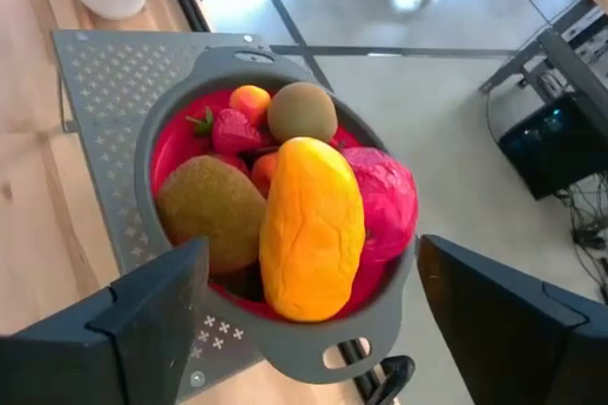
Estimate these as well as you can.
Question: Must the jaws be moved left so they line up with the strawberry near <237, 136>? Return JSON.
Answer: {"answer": true}

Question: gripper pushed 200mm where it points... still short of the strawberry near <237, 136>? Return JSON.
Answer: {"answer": false}

